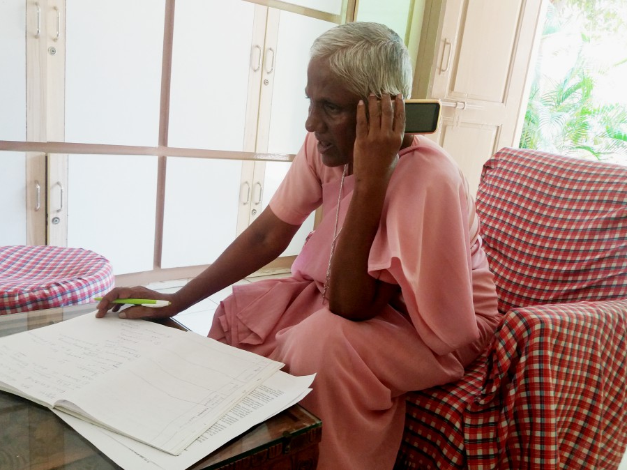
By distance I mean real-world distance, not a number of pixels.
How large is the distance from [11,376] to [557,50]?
18.3 ft

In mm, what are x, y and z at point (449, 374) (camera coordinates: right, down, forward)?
(255, 261, 946)

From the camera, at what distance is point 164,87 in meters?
2.33

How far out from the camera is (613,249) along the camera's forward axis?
3.76ft

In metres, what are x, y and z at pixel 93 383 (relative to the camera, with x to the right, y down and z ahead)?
(-0.29, 0.19, 0.67)

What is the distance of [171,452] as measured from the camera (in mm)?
539

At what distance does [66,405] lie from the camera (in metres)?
0.63

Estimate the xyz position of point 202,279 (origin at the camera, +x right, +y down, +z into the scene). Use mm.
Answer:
(-241, 98, 1104)

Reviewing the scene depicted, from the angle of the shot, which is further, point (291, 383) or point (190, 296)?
point (190, 296)

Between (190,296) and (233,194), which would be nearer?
(190,296)

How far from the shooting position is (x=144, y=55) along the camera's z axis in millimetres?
2197

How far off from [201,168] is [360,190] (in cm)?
174

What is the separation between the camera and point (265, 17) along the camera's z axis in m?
2.46

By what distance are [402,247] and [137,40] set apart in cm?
180

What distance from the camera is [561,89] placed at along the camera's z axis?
4970 millimetres

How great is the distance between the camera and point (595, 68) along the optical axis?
4817mm

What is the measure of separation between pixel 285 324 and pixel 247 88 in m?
1.73

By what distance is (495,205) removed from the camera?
1402 mm

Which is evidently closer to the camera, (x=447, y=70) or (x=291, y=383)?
(x=291, y=383)

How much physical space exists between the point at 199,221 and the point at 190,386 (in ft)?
6.44

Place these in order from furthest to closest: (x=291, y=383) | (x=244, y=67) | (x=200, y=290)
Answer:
1. (x=244, y=67)
2. (x=200, y=290)
3. (x=291, y=383)

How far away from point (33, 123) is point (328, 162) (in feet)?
4.97

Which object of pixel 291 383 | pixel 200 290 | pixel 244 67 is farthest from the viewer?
pixel 244 67
